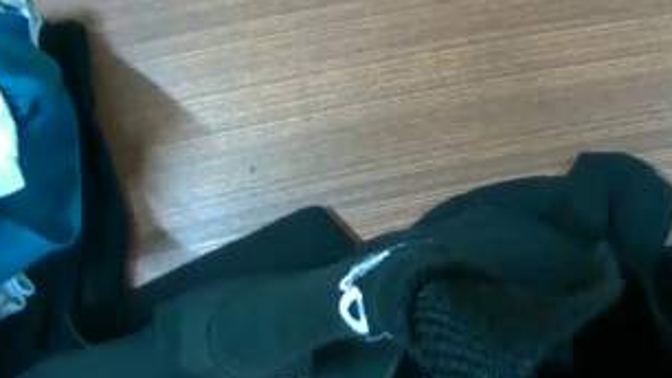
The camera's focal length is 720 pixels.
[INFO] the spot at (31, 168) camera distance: 41.3 cm
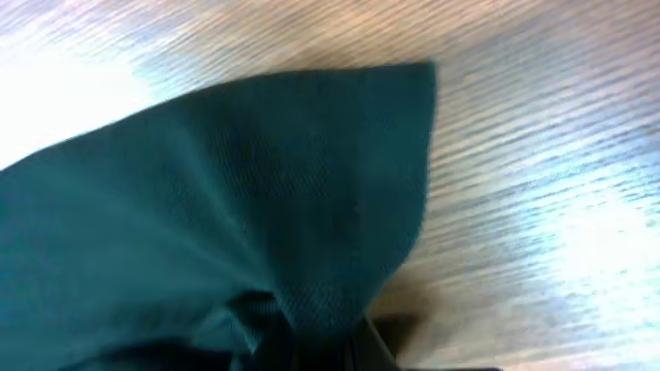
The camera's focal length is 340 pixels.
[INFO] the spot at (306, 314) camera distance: 7.8 cm
